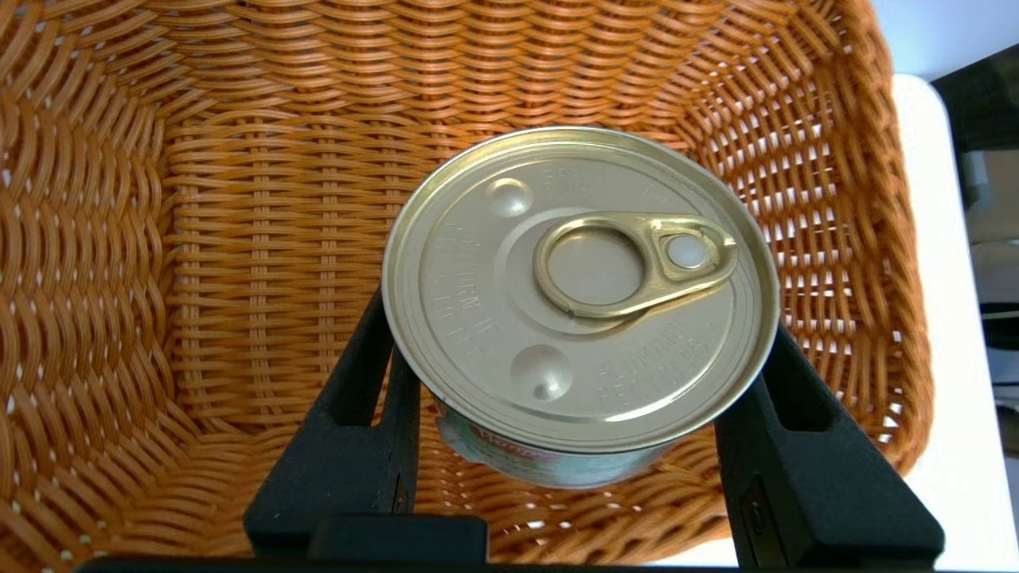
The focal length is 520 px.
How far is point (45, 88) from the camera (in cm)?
14.3
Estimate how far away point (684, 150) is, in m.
0.244
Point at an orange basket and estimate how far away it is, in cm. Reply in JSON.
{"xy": [228, 128], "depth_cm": 19.3}
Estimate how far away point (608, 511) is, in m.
0.151
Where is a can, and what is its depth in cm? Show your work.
Location: (582, 279)
Edge pixels: (420, 377), (748, 213)
Span in the image = sqrt((748 - 420)^2 + (377 - 213)^2) = 367 px
Real span ≈ 6.9 cm
Distance from the camera = focal length * real span / span in the image = 520 * 6.9 / 367 = 9.8 cm
